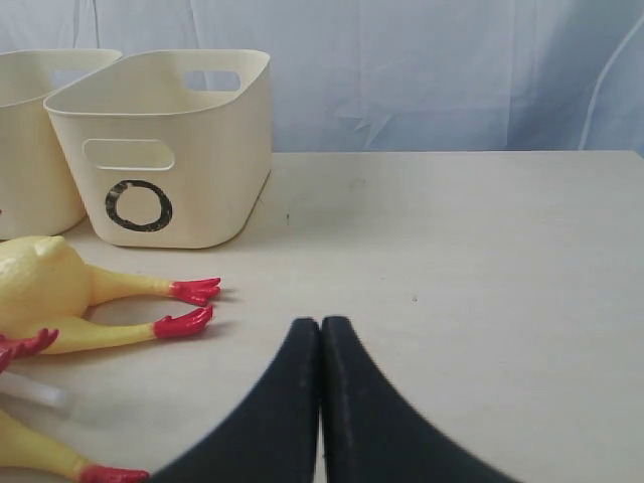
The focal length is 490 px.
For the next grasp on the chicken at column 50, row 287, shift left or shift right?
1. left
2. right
1
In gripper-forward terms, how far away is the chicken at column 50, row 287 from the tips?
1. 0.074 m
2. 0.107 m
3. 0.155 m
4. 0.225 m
4
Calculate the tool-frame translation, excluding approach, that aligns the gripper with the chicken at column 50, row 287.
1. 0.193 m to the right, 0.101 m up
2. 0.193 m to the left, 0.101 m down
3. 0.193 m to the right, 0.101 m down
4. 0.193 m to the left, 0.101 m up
2
